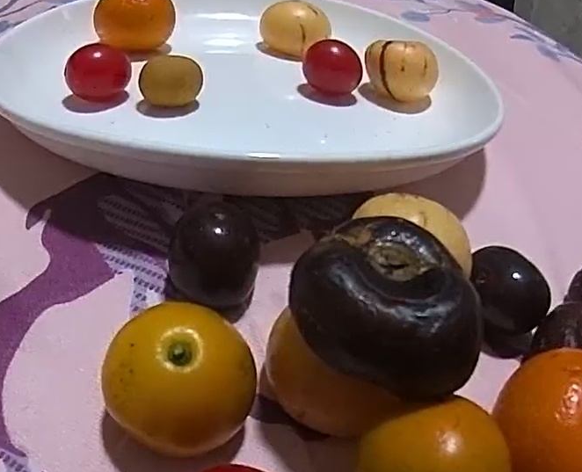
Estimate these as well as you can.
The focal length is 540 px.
1. What's the distance between the surface at (574, 206) and the surface at (470, 429)?
A) 29 cm B) 20 cm
B)
2. Estimate the camera's range to the surface at (574, 206).
A) 44 cm B) 75 cm C) 26 cm
C)
3. Between the surface at (34, 92) and the surface at (437, 82), how much farther out is the latter? A rough figure will do.
6 cm
4. Based on this photo, what's the distance between the surface at (437, 82) and the surface at (69, 326)?
A) 25 cm B) 12 cm
A)
5. What's the distance from my viewpoint to the surface at (470, 429)?
A) 11 cm B) 7 cm C) 17 cm D) 4 cm
A)
